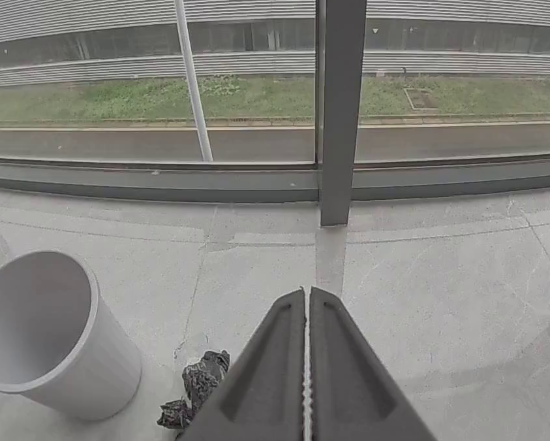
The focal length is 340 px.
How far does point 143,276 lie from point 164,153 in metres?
0.331

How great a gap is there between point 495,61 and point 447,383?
2.246 ft

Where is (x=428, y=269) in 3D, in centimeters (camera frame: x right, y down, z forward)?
(32.4, 11.8, 70.4)

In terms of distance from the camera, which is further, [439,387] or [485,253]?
[485,253]

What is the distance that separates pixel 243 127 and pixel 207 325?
45.3 cm

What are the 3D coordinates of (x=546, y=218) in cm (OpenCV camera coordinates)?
(69.3, 3.9, 73.2)

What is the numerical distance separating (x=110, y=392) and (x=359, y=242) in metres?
0.562

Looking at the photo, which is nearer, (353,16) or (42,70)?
(353,16)

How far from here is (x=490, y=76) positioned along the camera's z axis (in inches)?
25.75

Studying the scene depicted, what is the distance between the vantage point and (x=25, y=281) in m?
0.512

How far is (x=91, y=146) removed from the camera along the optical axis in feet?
2.936

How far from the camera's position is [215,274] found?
747mm

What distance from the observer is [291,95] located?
734 millimetres

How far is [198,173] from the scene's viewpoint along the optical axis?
88.8cm

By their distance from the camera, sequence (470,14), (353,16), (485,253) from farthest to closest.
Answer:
(485,253) > (470,14) > (353,16)

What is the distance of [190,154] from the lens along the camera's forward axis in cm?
88.7

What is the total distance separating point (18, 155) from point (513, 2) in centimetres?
145.9

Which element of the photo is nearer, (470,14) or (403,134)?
(470,14)

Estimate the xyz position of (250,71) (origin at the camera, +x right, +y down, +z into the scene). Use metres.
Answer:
(-0.058, -0.324, 0.697)

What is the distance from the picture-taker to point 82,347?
0.406 m

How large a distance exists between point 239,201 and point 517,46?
30.95 inches

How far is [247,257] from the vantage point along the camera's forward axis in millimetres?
770

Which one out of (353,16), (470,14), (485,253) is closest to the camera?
(353,16)
